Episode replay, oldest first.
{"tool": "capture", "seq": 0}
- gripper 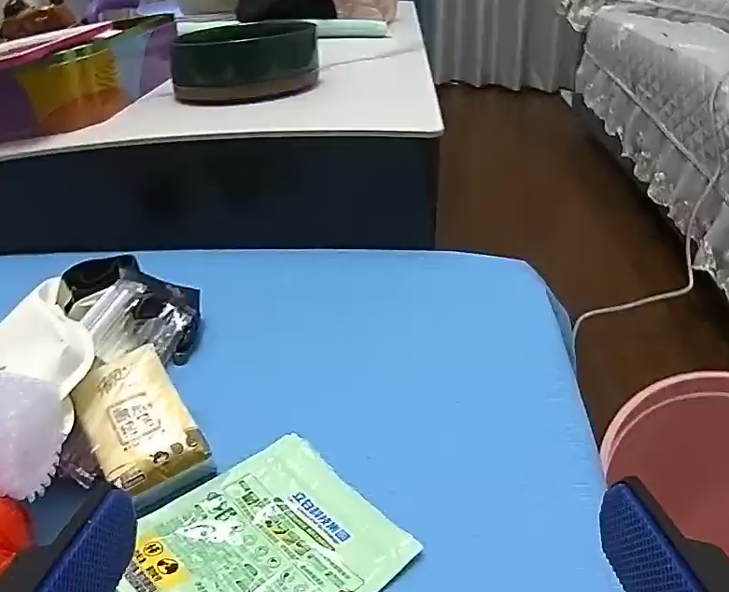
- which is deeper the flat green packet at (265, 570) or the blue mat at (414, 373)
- The blue mat
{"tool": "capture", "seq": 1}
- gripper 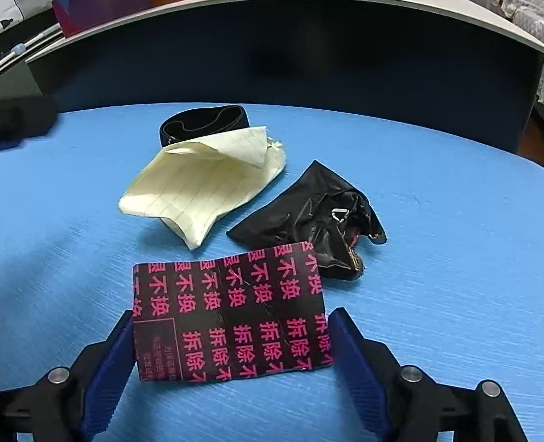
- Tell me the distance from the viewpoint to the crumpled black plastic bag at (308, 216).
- Around 13.7 centimetres
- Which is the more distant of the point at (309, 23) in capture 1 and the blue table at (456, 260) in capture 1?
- The point at (309, 23) in capture 1
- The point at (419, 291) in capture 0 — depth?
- Around 40.4 centimetres
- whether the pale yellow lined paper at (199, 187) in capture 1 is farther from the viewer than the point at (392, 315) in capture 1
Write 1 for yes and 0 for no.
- 1
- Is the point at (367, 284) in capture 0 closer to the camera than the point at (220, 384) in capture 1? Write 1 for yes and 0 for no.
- 0
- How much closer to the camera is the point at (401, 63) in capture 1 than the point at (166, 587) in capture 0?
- 2.8 centimetres
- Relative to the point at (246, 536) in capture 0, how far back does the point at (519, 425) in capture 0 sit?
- Around 5.7 centimetres
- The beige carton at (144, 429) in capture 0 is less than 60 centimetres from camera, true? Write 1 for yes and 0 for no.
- 1
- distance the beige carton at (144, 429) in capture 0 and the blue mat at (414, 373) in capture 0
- Around 15.8 centimetres
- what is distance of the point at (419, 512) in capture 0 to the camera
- Around 25.5 centimetres
